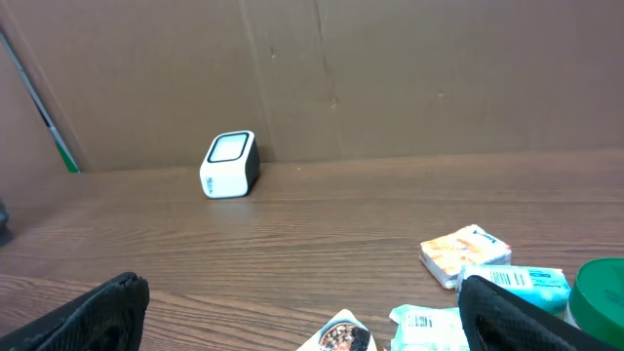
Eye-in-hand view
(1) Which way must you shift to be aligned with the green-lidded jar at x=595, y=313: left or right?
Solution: right
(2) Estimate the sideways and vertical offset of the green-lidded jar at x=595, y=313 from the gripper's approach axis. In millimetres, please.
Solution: right: 168 millimetres; down: 80 millimetres
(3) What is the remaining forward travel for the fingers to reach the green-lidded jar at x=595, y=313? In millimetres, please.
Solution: 63 millimetres
